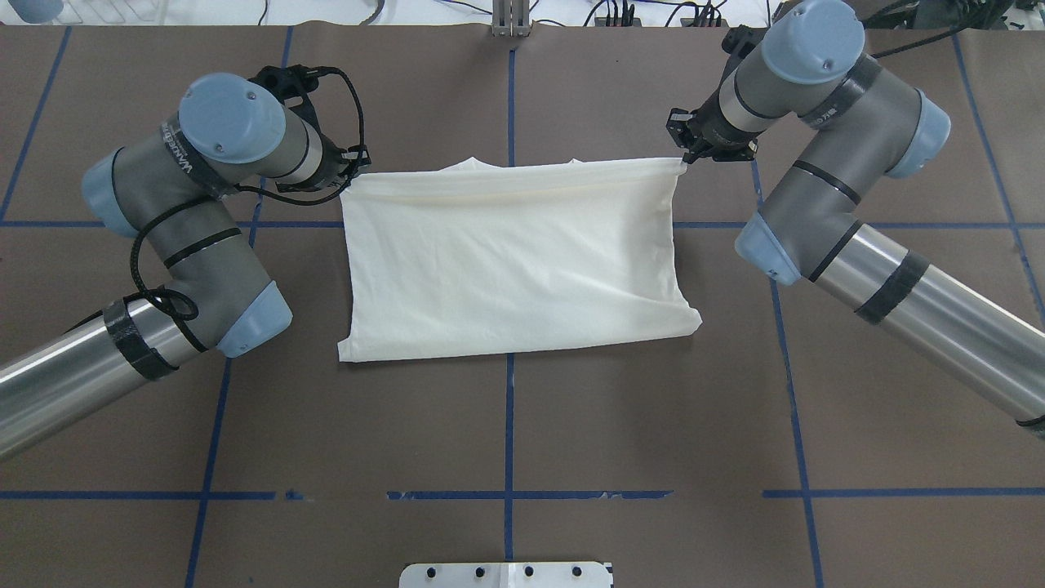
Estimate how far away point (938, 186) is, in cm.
93.3
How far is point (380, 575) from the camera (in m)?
0.719
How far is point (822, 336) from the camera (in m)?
0.839
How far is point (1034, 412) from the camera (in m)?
0.495
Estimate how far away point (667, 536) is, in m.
0.740
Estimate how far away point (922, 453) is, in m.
0.786
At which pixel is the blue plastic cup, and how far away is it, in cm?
(31, 11), 107.7 cm
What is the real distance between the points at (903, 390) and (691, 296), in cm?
32.5
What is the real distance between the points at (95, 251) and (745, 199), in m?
1.018
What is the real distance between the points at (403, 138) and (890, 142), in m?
0.699
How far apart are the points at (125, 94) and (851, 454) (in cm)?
127.9
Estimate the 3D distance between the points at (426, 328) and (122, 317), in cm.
37.6
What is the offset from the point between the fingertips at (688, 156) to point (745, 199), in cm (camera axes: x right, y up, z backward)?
11.5, -5.0, -8.1
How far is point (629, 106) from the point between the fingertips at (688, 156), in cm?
19.3
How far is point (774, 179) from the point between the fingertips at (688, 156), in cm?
19.4
